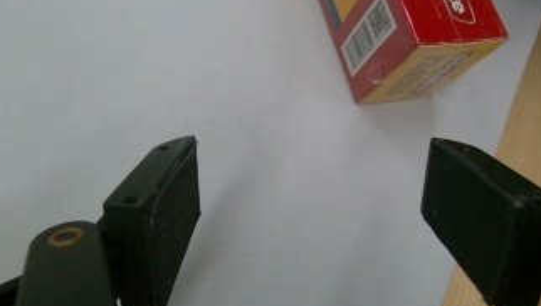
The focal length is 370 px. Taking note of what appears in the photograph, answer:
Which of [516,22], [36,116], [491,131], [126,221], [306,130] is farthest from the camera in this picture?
[516,22]

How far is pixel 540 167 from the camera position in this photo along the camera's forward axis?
23.8 cm

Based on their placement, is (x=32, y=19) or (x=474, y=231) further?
(x=32, y=19)

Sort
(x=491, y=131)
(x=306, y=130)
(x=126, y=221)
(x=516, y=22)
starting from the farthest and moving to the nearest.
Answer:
1. (x=516, y=22)
2. (x=491, y=131)
3. (x=306, y=130)
4. (x=126, y=221)

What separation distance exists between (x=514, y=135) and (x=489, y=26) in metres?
0.117

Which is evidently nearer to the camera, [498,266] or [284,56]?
[498,266]

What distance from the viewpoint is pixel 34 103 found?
149 mm

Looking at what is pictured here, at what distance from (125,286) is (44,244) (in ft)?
0.058

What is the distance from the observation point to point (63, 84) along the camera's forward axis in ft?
0.506

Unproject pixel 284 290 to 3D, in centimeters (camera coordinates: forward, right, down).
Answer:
(15.2, 0.6, 5.7)

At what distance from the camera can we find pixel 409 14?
0.146 metres

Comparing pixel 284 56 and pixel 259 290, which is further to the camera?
pixel 284 56

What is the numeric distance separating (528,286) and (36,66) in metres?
0.183

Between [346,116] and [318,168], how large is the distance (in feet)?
0.111

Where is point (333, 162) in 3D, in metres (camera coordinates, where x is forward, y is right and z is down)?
(0.177, 0.031, 0.005)

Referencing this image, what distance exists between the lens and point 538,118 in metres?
0.254

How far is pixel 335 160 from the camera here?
177 mm

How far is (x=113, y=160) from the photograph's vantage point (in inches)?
5.89

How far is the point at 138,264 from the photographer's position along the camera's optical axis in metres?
0.073

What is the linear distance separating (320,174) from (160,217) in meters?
0.107

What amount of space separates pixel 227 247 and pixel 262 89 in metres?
0.077

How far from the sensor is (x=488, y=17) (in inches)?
6.22

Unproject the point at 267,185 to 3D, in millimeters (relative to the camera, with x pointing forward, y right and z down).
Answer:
(164, -1, 15)
